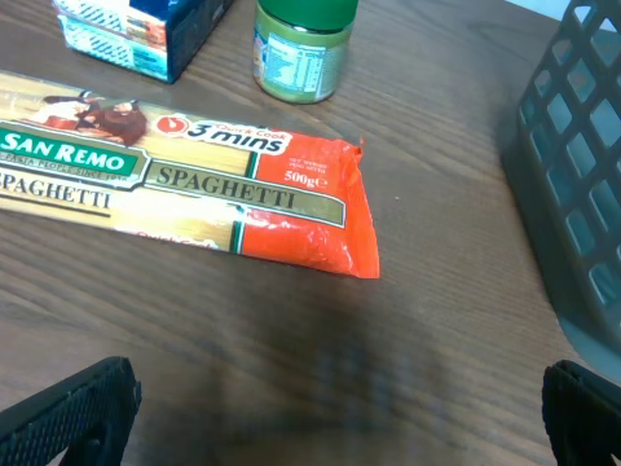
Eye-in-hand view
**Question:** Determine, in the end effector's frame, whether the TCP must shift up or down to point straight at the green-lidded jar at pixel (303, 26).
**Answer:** up

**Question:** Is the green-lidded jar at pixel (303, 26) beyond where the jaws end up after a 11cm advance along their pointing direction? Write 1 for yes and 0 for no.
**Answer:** 1

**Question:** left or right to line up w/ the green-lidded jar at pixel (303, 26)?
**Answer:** left

